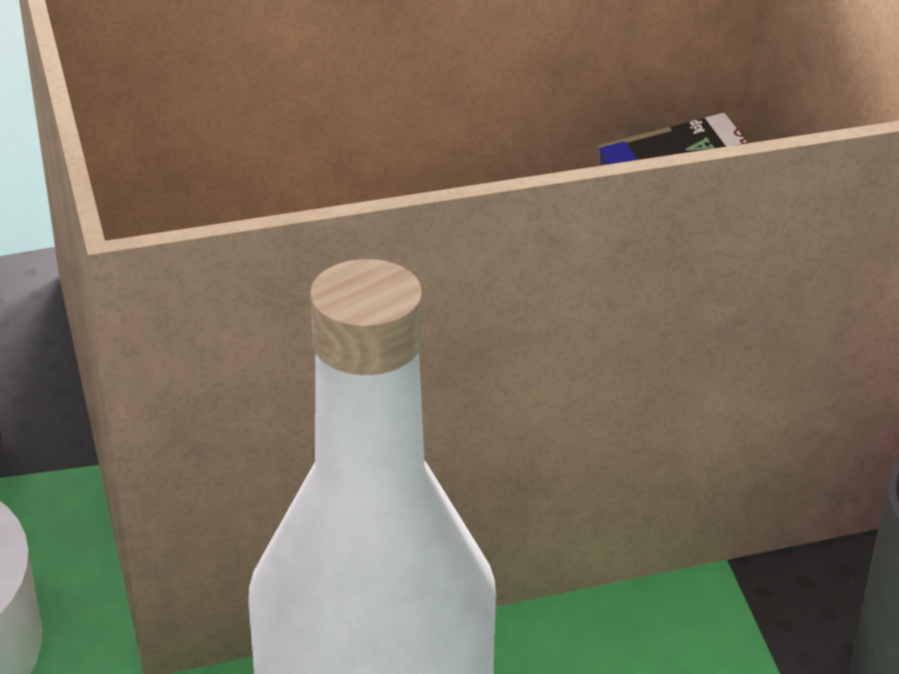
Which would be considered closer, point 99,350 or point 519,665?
point 99,350

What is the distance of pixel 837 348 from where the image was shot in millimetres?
792

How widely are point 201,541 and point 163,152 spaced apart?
29.5 cm

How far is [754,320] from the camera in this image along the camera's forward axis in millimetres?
768

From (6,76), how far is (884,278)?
1.466 m

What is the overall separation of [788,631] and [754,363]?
125 millimetres

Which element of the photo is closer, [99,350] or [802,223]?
[99,350]

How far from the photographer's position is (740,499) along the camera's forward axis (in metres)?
0.832

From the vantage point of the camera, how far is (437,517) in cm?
54.9

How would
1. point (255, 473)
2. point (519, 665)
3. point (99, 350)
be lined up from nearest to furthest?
point (99, 350) → point (255, 473) → point (519, 665)

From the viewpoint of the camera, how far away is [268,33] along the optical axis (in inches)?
37.80

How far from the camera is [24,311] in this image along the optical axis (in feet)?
3.268

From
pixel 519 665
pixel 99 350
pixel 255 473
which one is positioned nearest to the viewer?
pixel 99 350

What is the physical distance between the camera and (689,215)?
2.379 feet

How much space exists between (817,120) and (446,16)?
0.662 feet

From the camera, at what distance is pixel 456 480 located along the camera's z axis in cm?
77.6

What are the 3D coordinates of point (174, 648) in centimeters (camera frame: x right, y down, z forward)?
(-11.5, 13.1, 78.9)

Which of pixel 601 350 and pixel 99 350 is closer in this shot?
pixel 99 350

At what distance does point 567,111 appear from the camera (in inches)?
41.01

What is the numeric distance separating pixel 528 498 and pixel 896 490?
152 mm

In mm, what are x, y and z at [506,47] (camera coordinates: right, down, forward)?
(30, -155, 1005)

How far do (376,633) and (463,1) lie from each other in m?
0.509

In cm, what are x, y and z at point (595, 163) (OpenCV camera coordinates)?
(8.3, -9.9, 106.9)
